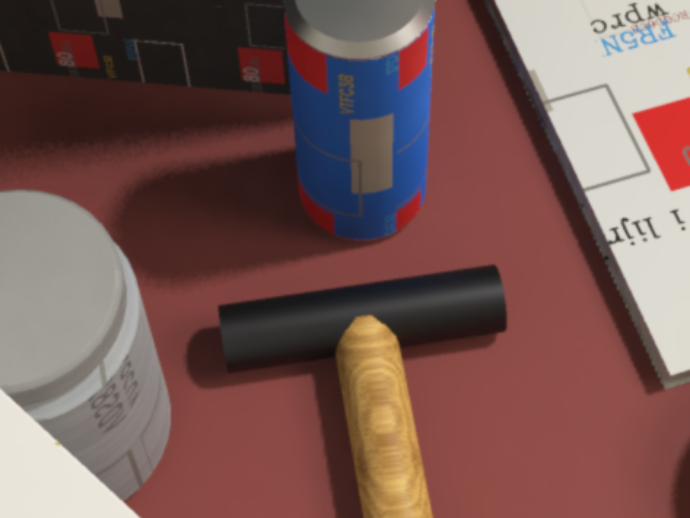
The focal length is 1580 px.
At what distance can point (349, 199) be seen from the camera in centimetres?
62.2

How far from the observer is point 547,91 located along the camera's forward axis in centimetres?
67.2

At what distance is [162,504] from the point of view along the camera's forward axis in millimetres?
601

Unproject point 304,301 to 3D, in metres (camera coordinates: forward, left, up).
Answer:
(0.613, 0.016, -0.016)

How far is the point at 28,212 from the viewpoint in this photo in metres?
0.53

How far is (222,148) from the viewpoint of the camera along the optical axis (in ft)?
2.23

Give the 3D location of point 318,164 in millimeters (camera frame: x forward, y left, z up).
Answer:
(609, 10, 36)

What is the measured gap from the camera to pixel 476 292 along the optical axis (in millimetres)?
612

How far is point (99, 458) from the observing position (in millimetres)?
554

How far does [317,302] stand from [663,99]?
0.18 meters

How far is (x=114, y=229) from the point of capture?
660 mm

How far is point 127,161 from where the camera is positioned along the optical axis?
67.6cm

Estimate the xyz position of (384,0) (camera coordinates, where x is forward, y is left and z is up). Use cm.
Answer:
(54.6, -1.4, 8.9)
